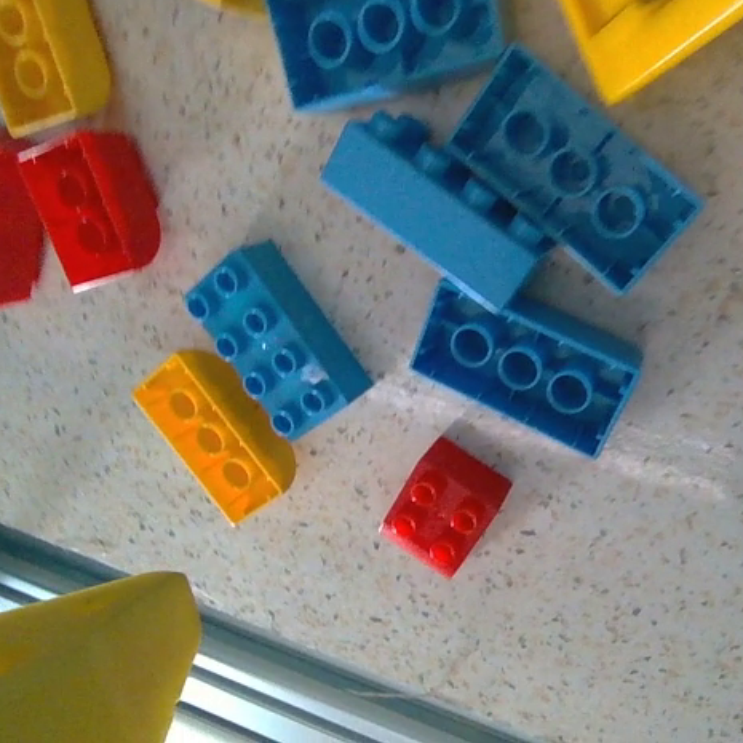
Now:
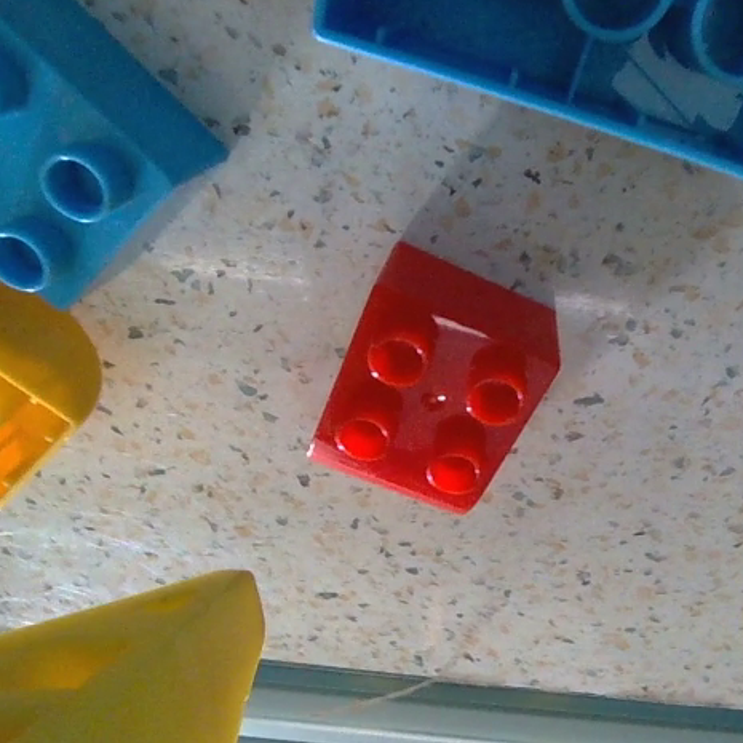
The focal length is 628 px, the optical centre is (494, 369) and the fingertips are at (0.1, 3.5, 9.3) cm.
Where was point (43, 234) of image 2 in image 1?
[295, 415]
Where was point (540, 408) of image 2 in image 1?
[499, 531]
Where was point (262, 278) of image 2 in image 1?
[377, 439]
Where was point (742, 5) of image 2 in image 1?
[565, 387]
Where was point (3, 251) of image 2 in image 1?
[278, 419]
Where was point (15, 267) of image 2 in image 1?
[281, 426]
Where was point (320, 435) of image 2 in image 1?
[385, 521]
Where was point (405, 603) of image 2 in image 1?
[418, 635]
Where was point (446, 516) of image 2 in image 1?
[448, 583]
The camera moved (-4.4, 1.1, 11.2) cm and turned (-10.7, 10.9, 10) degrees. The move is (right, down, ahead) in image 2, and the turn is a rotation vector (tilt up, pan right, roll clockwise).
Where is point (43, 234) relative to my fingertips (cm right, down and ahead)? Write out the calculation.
Same point in image 1: (295, 415)
Lens distortion: too large to triangulate
Depth by eye ≈ 8.7 cm
Right of the camera = (x − centre x) × depth / focal length = (43 − 494) × 8.7 / 628 = -6.2 cm
Down from the camera = (y − centre y) × depth / focal length = (234 − 369) × 8.7 / 628 = -1.9 cm
Offset = (right, down, depth) − fingertips = (-6.2, -1.9, 8.7) − (0.1, 3.5, 9.3) = (-6.3, -5.4, -0.6) cm
Between the fingers? no
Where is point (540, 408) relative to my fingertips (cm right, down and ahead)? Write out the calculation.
Same point in image 1: (499, 531)
Lens distortion: small
With the camera's turn undone = (499, 531) rotated by (10.7, -10.9, -10) degrees = (398, 419)
Parallax in x = 398 − 540 = -142 px
Pixels from centre = 398 − 494 = -96 px
Depth = (focal length × move right − pixels from centre × move ahead) / parallax = (628 × (-4.4) − (-96) × 11.2) / (-142) = (-2763.2 − (-1075.2)) / (-142) = -1688 / (-142) = 11.9 cm
Right of the camera = (x − centre x) × depth / focal length = (540 − 494) × 11.9 / 628 = 0.9 cm
Down from the camera = (y − centre y) × depth / focal length = (408 − 369) × 11.9 / 628 = 0.7 cm
Offset = (right, down, depth) − fingertips = (0.9, 0.7, 11.9) − (0.1, 3.5, 9.3) = (0.8, -2.8, 2.6) cm
Between the fingers? no
